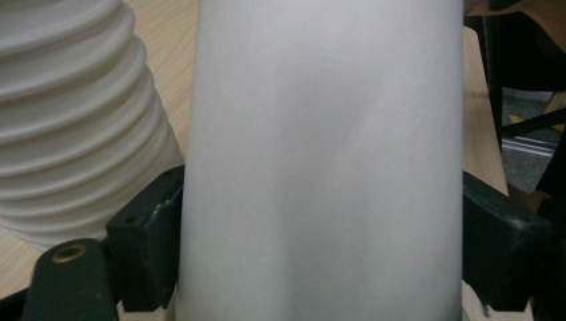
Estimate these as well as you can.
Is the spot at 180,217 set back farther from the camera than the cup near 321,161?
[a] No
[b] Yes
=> [b]
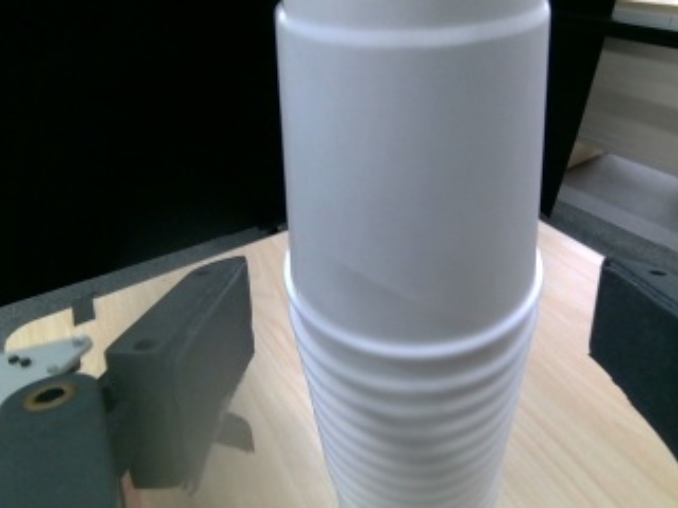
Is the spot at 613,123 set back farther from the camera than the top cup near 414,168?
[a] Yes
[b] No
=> [a]
